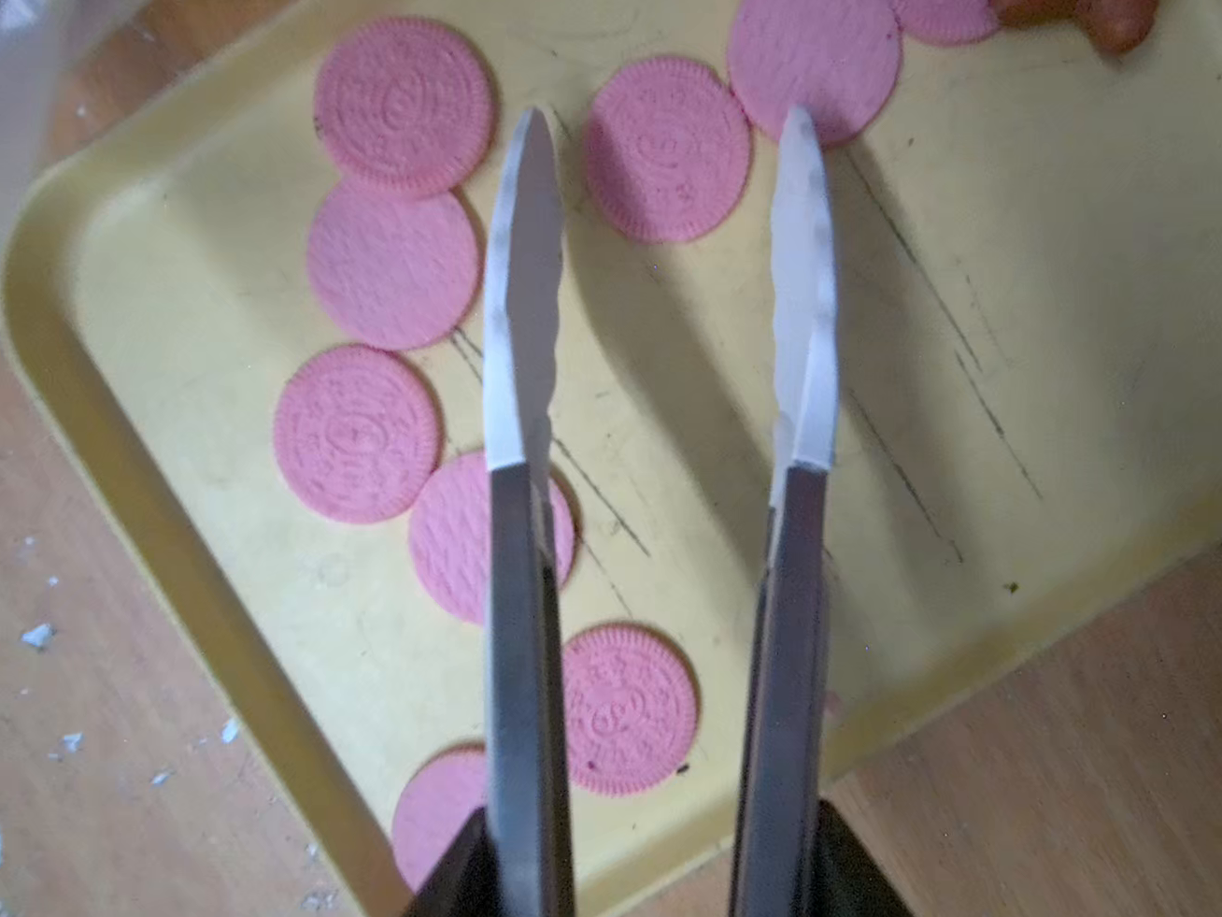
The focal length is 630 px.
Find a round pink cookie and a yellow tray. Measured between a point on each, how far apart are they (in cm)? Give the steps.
Round pink cookie: at (815, 34), depth ≈ 15.9 cm
Yellow tray: at (1132, 291), depth ≈ 16.6 cm
Difference across the image ≈ 10.4 cm
Depth difference = 16.6 − 15.9 = 0.7 cm
Total distance = √(difference across the image² + depth difference²) = √(10.4² + 0.7²) = 10.4 cm
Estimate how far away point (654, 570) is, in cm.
16.9
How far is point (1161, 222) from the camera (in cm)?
16.4
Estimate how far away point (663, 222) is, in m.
0.162
